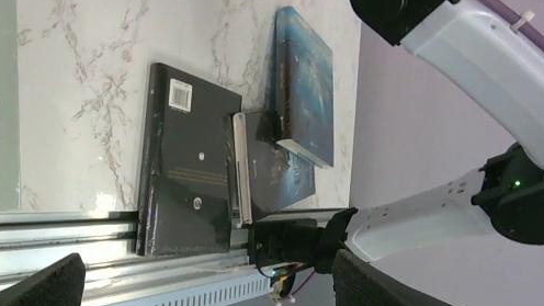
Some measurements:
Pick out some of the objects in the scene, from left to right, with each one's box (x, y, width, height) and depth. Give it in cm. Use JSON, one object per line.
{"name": "black hardcover book", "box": [136, 64, 105, 192], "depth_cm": 51.8}
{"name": "black hardcover book", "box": [233, 112, 83, 112], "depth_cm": 62.9}
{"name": "blue book", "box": [274, 7, 61, 160], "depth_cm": 65.4}

